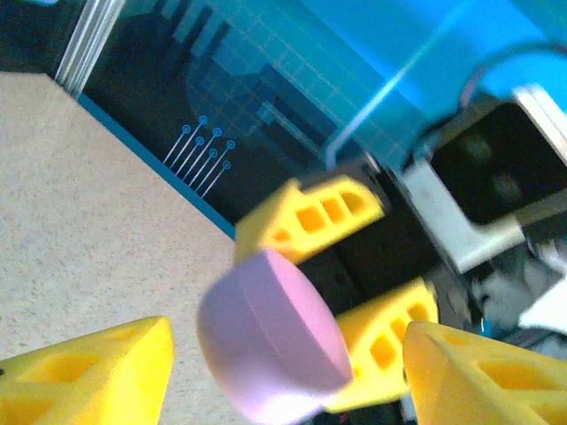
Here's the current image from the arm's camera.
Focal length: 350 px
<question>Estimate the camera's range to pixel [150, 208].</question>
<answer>Roughly 59.6 cm from the viewpoint.</answer>
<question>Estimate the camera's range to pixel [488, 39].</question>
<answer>Roughly 53.0 cm from the viewpoint.</answer>
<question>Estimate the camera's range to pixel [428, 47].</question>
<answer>Roughly 55.2 cm from the viewpoint.</answer>
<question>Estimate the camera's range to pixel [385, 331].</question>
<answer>Roughly 11.7 cm from the viewpoint.</answer>
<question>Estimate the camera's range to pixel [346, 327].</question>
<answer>Roughly 12.0 cm from the viewpoint.</answer>
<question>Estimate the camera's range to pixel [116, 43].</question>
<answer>Roughly 67.7 cm from the viewpoint.</answer>
